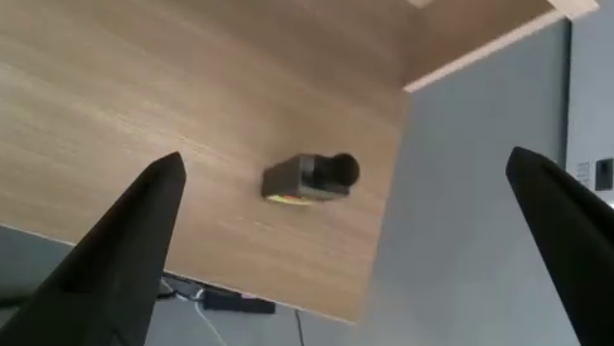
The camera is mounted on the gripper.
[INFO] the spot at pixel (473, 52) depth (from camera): 20.5 inches.
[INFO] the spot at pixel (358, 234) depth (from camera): 21.3 inches.
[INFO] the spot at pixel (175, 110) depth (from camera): 17.8 inches.
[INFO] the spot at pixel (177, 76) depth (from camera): 18.1 inches.
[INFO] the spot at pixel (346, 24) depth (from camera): 23.1 inches.
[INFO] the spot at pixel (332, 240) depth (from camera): 20.5 inches.
